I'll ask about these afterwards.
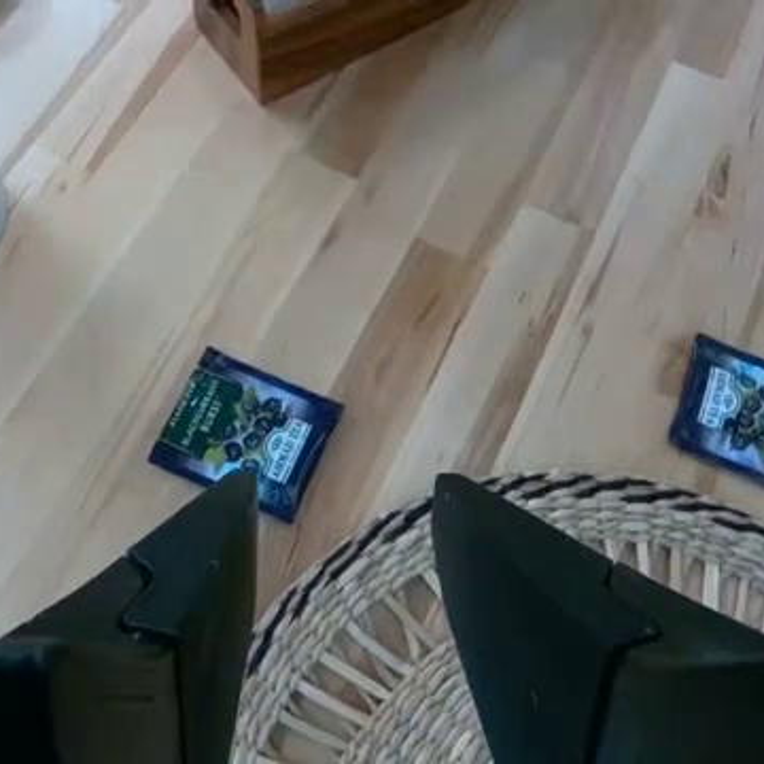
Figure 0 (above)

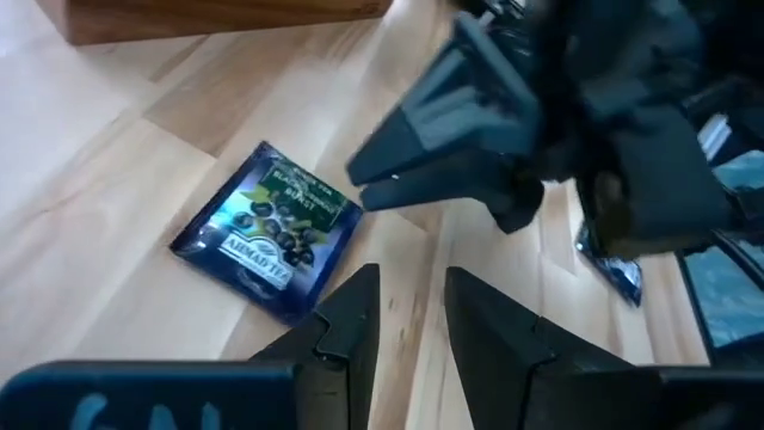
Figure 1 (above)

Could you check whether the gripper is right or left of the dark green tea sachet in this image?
Right.
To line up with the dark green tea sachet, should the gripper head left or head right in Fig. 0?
Right.
